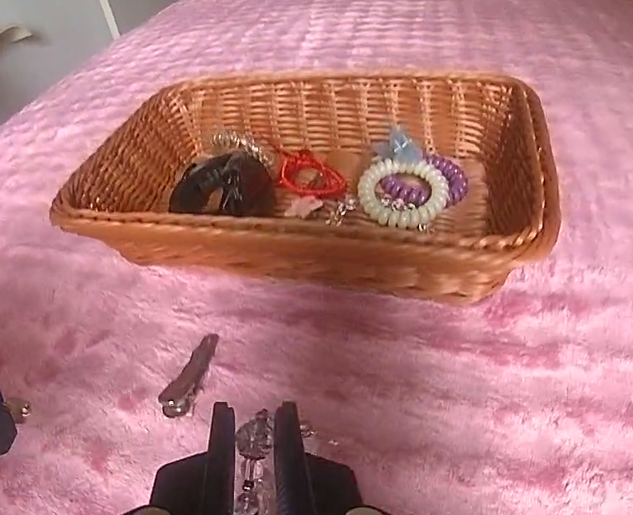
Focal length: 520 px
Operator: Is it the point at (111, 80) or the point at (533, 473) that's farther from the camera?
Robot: The point at (111, 80)
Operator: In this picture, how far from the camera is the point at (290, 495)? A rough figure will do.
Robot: 9 cm
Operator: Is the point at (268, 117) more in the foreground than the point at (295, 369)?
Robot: No
